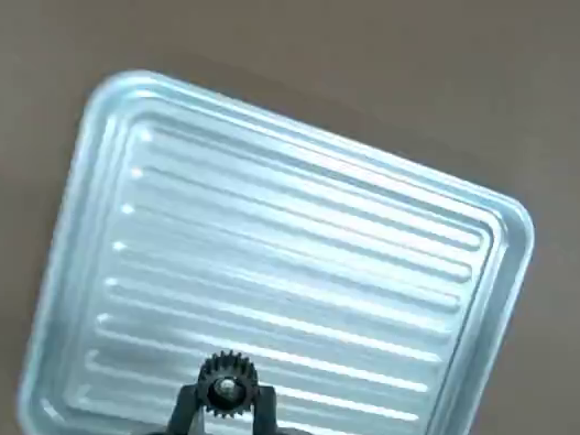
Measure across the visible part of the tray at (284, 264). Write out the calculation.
Physical size: about 25.5 cm
Edges: (50, 247), (494, 358)
Size in the image = sqrt((494 - 50)^2 + (358 - 247)^2) = 458 px
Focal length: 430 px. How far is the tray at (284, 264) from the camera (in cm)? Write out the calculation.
Depth = focal length * physical size / size in the image = 430 * 25.5 / 458 = 23.9 cm
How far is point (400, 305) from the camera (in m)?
0.248
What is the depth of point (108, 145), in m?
0.205
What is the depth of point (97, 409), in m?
0.226
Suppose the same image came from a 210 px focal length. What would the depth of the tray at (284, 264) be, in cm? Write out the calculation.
Depth = focal length * physical size / size in the image = 210 * 25.5 / 458 = 11.7 cm
